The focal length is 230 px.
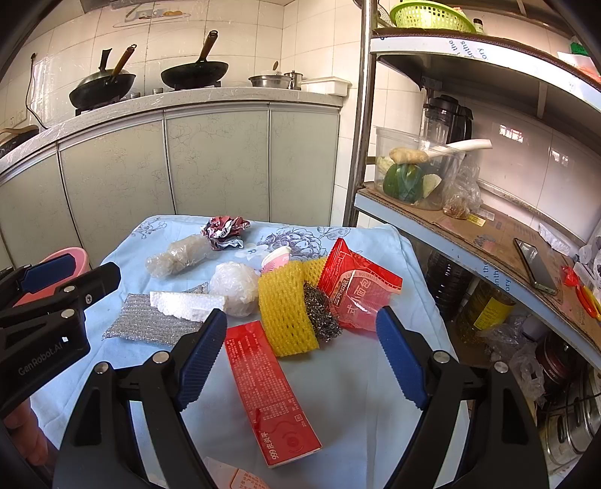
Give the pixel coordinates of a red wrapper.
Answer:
(357,289)

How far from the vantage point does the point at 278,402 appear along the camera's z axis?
0.484ft

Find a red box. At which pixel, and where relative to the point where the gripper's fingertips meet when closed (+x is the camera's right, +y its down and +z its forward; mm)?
(271,391), offset (-25, 76, 26)

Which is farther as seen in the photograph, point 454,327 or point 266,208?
point 266,208

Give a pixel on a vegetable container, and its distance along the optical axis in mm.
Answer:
(409,176), 441 mm

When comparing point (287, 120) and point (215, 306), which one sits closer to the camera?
point (215, 306)

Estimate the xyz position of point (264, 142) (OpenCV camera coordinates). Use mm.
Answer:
(-144, -413, 830)

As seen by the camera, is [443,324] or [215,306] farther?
[443,324]

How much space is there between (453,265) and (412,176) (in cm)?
33.6

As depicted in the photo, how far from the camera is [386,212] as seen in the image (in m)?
0.488

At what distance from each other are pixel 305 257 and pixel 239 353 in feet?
0.640

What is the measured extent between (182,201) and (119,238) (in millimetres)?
277

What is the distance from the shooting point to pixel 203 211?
815 mm

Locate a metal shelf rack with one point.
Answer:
[431,235]

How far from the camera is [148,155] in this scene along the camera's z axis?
0.589 m

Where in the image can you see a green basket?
(431, 14)

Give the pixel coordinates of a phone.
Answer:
(535,267)

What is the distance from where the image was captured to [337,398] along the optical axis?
0.556 ft

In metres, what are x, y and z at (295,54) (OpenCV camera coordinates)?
(-0.038, -1.157, 1.023)

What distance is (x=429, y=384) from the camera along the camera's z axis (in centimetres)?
6.1

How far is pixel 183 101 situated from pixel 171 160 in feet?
0.664

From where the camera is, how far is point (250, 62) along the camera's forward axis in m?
1.048

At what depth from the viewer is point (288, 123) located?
2.774 feet
